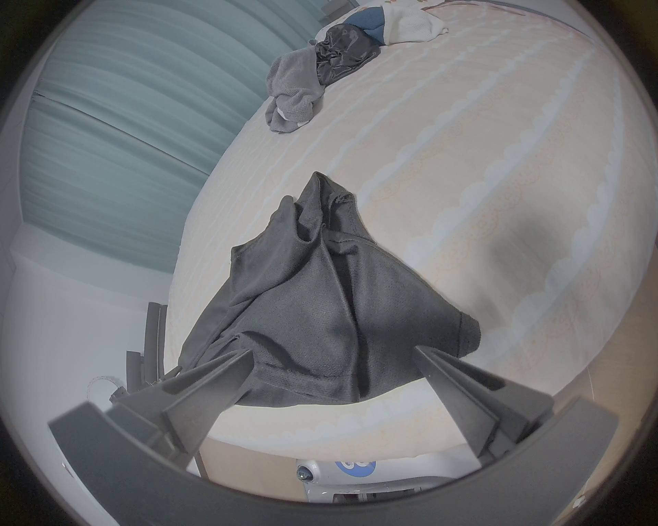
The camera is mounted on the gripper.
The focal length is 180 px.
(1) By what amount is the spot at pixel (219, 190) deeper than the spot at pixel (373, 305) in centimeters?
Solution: about 45.5 centimeters
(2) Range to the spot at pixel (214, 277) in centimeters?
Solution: about 34.2 centimeters
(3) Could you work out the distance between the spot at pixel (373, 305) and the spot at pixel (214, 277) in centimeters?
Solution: about 35.6 centimeters
